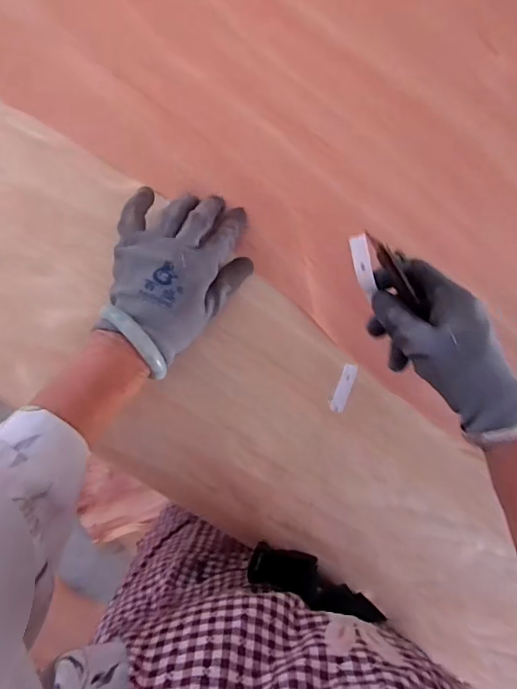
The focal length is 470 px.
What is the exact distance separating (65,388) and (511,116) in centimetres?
47.4

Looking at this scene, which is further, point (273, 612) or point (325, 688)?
point (273, 612)

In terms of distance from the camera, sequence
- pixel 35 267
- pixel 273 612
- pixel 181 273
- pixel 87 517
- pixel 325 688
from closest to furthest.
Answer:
1. pixel 325 688
2. pixel 273 612
3. pixel 181 273
4. pixel 35 267
5. pixel 87 517

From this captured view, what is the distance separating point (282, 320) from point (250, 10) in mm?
294

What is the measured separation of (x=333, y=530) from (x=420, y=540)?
84 millimetres

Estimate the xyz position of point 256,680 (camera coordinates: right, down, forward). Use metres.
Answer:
(-0.001, 0.184, 0.275)

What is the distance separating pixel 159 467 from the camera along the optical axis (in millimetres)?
450

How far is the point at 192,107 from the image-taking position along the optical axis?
428mm

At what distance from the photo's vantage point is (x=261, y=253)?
435 mm

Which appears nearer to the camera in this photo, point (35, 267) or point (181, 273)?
point (181, 273)

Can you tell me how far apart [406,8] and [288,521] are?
1.667 feet

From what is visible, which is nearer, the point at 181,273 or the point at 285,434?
the point at 181,273

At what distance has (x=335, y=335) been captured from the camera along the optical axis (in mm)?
439

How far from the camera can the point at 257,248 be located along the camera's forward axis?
0.43 m

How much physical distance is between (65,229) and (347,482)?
14.02 inches

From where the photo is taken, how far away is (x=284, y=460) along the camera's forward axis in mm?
459

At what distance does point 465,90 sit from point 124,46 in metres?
0.33

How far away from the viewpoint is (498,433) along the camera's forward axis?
0.31 m

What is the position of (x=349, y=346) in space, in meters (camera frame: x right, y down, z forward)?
(0.086, 0.001, 0.442)

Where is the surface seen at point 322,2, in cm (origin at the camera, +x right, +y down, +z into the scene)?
(6.1, -33.0, 42.9)

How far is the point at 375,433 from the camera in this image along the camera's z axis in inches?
18.08

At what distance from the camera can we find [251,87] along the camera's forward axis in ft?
1.40

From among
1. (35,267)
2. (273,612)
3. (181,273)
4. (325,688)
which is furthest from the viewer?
(35,267)
